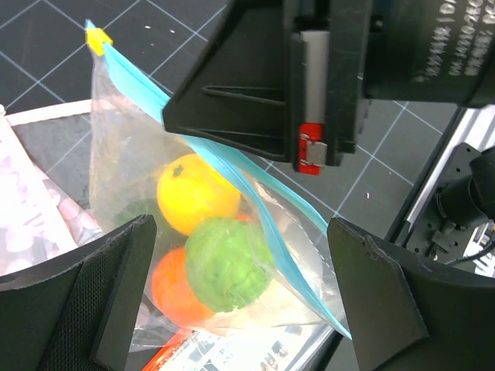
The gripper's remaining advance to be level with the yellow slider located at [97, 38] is 9.6 cm.
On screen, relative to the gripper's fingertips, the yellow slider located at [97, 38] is higher.
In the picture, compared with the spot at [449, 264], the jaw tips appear higher.
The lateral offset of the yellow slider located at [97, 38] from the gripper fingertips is 8.3 cm left.
